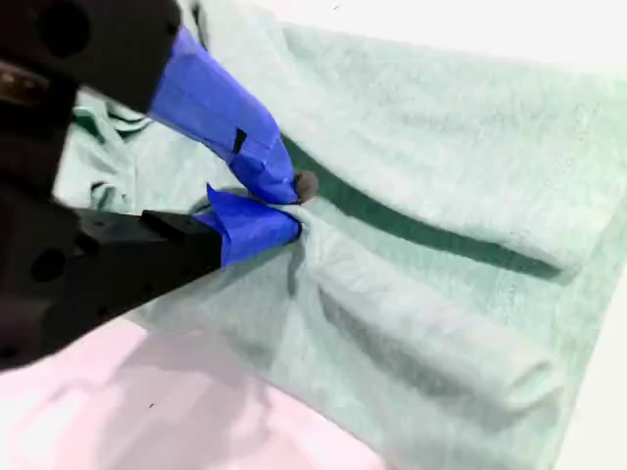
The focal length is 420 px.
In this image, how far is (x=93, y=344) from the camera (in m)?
0.199

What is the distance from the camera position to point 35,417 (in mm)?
193

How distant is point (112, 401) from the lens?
0.186 m

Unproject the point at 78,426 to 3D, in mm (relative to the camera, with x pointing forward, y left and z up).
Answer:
(186, 110, -94)

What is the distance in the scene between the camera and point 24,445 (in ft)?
0.622

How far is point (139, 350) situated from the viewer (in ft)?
0.625

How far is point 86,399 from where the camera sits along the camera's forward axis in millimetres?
190

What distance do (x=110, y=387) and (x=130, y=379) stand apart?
1.1 cm

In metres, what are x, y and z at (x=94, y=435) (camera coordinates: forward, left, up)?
(0.182, 0.101, -0.097)

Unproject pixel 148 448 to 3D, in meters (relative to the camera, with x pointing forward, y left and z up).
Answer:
(0.173, 0.075, -0.098)

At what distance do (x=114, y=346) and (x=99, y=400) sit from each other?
2.5 centimetres

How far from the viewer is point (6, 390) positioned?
0.661ft

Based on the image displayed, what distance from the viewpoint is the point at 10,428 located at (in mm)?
195

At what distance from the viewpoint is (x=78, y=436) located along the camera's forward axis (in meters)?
0.184
